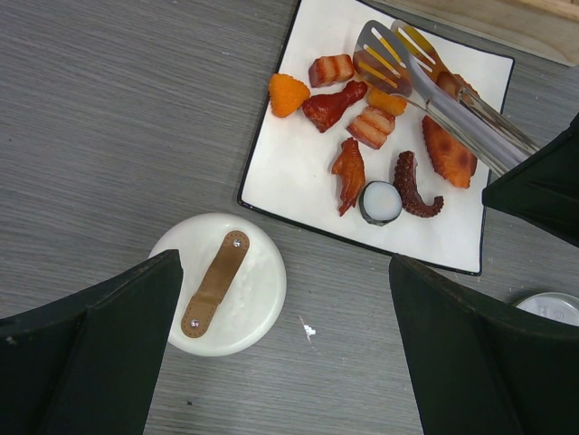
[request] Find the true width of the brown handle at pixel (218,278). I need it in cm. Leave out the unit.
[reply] 1.8
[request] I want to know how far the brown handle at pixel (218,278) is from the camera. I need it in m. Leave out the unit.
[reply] 0.241
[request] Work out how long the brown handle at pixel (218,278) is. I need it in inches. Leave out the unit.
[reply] 3.2
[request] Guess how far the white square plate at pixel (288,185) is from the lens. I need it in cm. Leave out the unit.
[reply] 28.5
